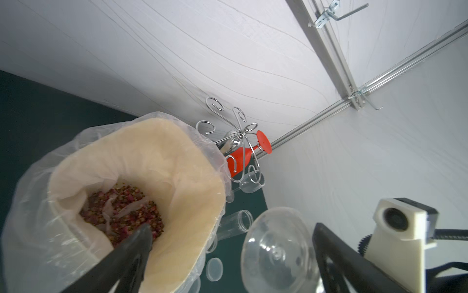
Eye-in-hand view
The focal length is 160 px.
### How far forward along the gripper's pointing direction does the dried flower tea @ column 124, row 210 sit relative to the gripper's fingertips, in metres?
0.216 m

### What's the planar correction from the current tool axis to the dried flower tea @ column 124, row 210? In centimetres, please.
left: 25.3 cm, then down: 22.4 cm

